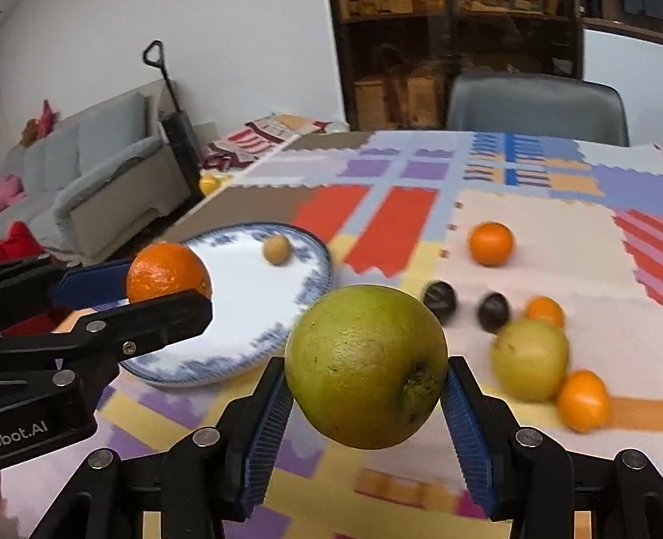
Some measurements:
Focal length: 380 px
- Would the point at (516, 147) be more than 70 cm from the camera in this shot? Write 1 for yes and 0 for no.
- 0
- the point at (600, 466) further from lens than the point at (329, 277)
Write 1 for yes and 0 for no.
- 0
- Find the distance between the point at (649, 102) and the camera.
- approximately 74 cm
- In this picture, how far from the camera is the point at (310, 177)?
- approximately 54 cm
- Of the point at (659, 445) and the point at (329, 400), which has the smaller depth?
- the point at (329, 400)
